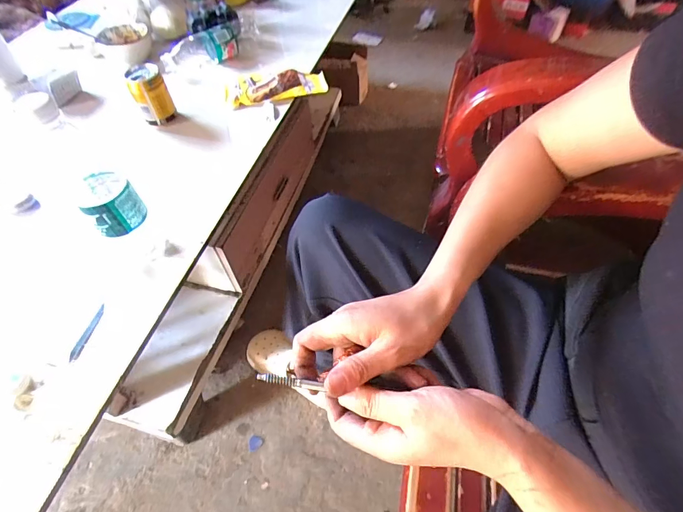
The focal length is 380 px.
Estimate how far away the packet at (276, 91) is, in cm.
76.3
